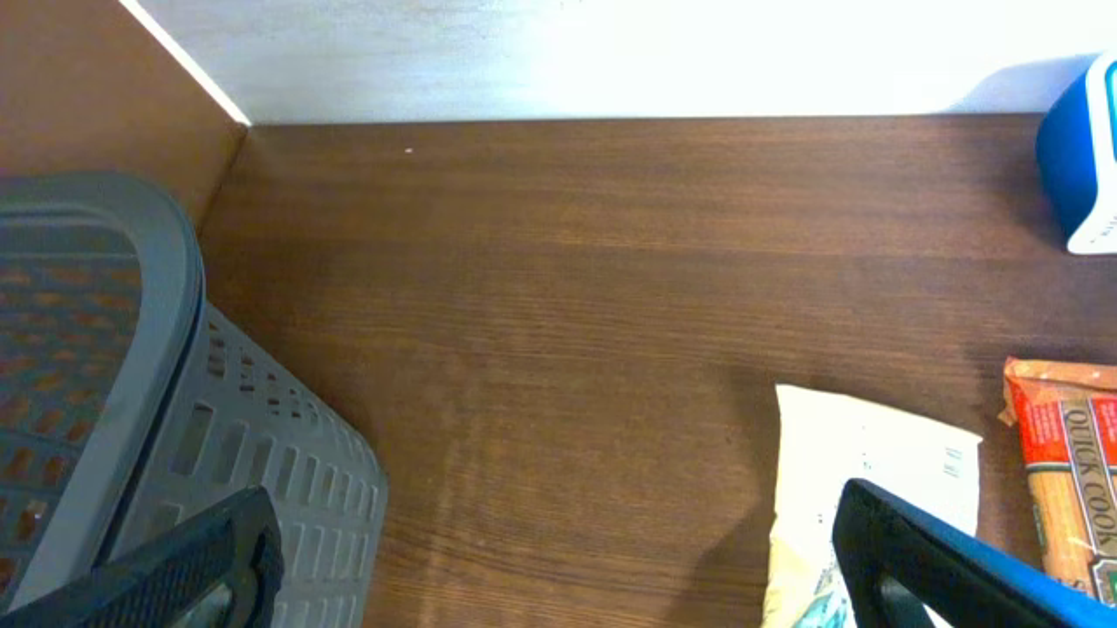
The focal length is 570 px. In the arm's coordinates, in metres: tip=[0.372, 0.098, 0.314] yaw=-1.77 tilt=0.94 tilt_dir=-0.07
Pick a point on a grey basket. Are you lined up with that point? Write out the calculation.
Grey basket: pixel (159, 419)
Spot straight below the gripper: (638, 582)
Error right in the picture ≈ -0.129 m
Error up in the picture ≈ 0.035 m
Picture right, in the arm's axes = (cos(yaw), sin(yaw)) = (cos(-1.77), sin(-1.77)) = (-0.198, -0.980)
Picture up, in the arm's axes = (-sin(yaw), cos(yaw)) = (0.980, -0.198)
Move = error right × picture right + error up × picture up = -0.129 × (-0.198, -0.980) + 0.035 × (0.980, -0.198) = (0.060, 0.119) m
Goal = tip + move = (0.372, 0.098) + (0.060, 0.119) = (0.432, 0.217) m
Distance to move = √(0.060² + 0.119²) = 0.133 m
Lined up (within 0.02 m)? 0.133 ≥ 0.02, so no
